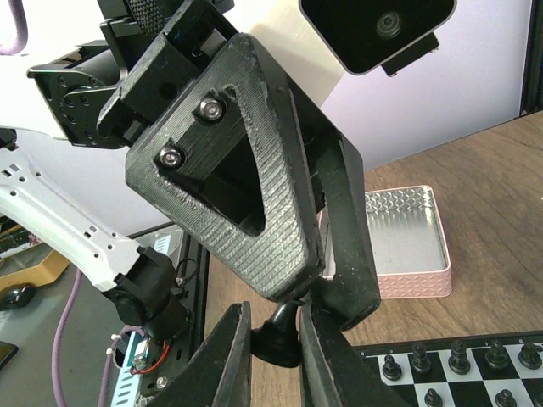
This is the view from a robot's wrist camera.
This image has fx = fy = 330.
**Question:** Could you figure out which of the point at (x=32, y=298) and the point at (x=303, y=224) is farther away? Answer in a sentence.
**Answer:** Between the point at (x=32, y=298) and the point at (x=303, y=224), the object deeper in the scene is the point at (x=32, y=298).

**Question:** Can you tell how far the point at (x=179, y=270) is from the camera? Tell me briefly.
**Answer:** The depth of the point at (x=179, y=270) is 0.62 m.

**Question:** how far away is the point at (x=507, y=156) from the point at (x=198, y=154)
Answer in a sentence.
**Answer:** The point at (x=507, y=156) lies at a distance from the point at (x=198, y=154) of about 0.64 m.

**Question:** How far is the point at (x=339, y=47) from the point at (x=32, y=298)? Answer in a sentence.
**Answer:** The vector from the point at (x=339, y=47) to the point at (x=32, y=298) has a length of 0.87 m.

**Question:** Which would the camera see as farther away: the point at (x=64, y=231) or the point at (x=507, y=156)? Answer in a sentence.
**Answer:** In terms of distance to the camera, between the point at (x=64, y=231) and the point at (x=507, y=156) the larger belongs to the point at (x=507, y=156).

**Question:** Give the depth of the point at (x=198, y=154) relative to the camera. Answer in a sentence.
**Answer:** The point at (x=198, y=154) appears at a camera distance of 0.11 m.

